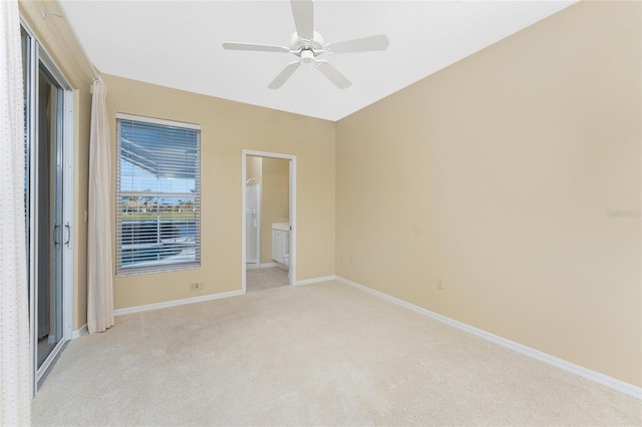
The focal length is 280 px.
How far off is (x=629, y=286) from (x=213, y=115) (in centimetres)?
452

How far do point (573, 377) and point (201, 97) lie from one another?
481 centimetres

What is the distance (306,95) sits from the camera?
12.4ft

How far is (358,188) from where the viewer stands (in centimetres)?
445

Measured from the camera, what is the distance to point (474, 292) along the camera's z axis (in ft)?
9.21

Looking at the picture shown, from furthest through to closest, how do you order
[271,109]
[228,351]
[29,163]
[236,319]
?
[271,109], [236,319], [228,351], [29,163]

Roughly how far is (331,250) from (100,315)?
128 inches

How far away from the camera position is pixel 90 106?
292 cm

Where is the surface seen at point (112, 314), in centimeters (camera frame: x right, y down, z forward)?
(-221, 107, 293)

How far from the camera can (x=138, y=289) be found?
3.40m

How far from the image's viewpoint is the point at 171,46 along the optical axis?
2639 mm

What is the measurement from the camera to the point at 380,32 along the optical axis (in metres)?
2.41

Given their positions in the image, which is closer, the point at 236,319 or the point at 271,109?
the point at 236,319

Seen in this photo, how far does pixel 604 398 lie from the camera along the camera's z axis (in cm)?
186

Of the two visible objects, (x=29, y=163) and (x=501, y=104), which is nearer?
(x=29, y=163)

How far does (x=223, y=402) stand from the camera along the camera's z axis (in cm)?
180

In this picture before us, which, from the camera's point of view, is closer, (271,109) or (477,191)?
(477,191)

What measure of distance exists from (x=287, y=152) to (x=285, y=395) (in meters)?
3.41

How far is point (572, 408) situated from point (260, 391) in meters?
2.04

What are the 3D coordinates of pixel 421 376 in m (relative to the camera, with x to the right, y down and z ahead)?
(0.77, 1.24, 2.10)

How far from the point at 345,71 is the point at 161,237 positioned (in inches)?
121

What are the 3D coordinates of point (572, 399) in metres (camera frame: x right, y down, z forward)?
(1.69, 1.25, 1.85)

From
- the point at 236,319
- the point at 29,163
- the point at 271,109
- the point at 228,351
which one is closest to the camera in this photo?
the point at 29,163
